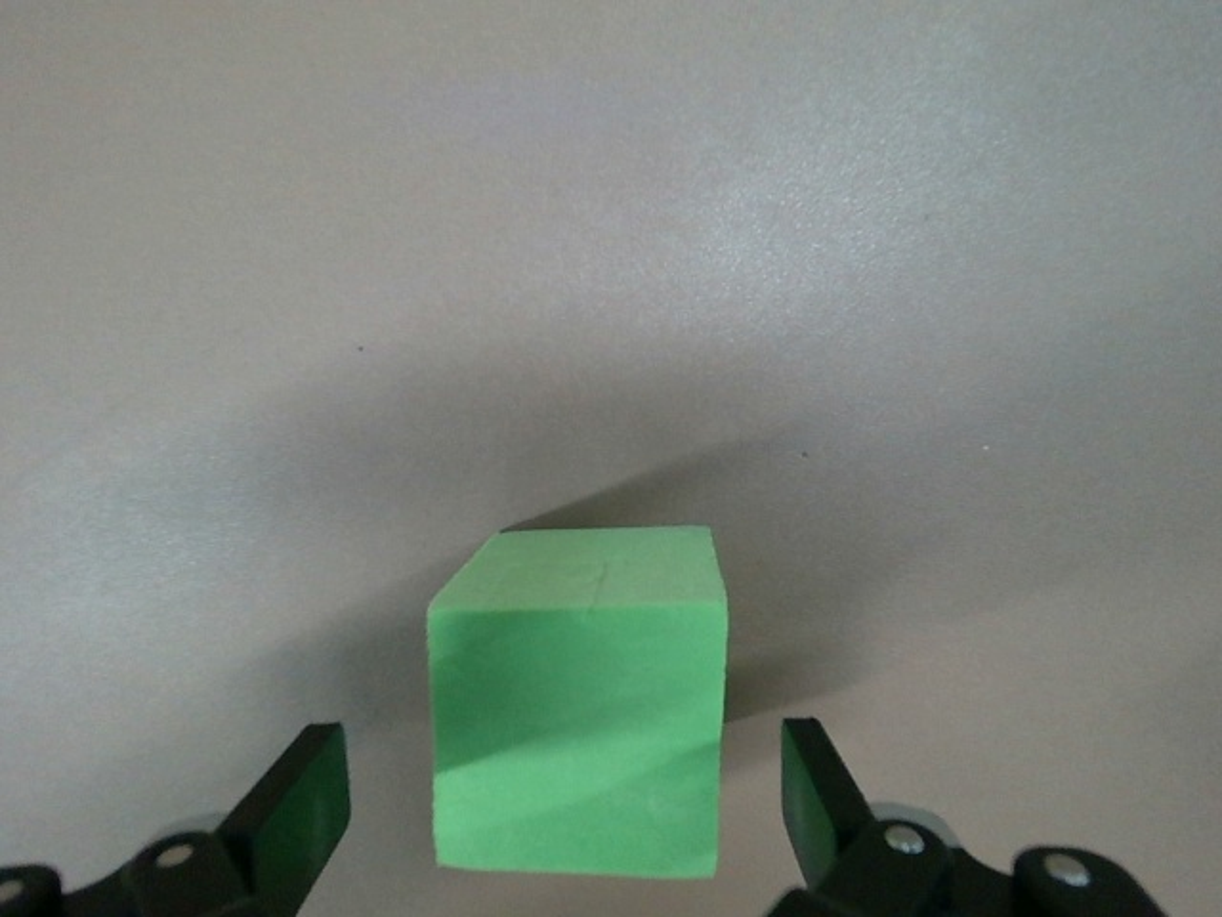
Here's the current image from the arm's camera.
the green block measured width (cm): 5.8
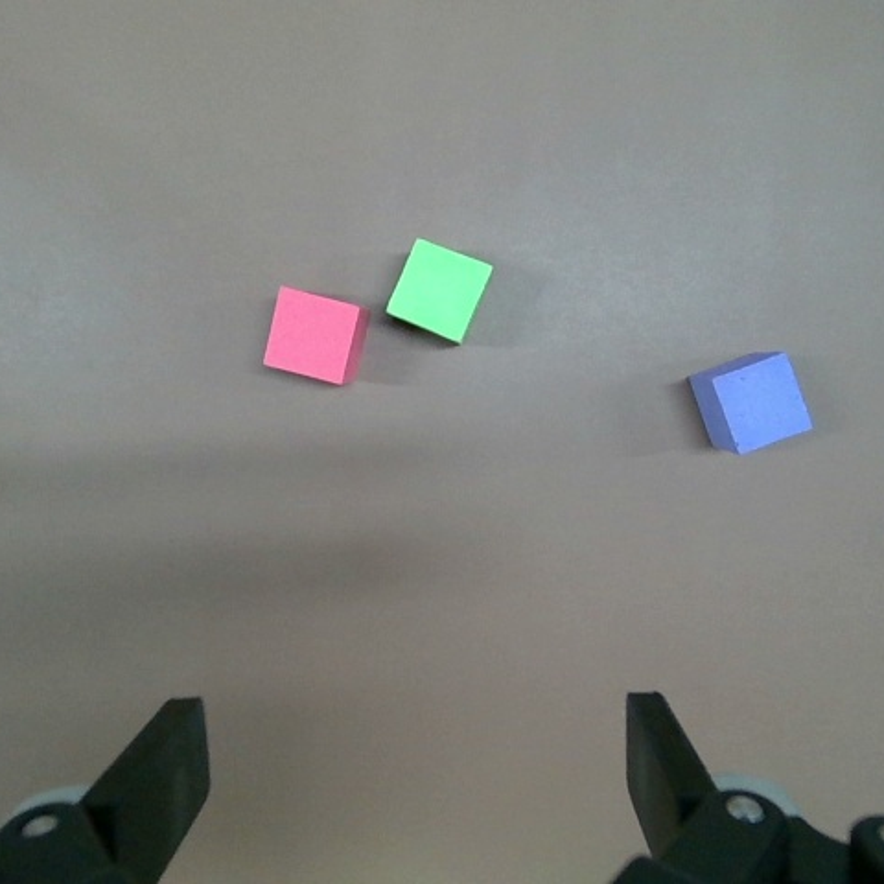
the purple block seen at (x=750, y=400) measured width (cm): 7.2
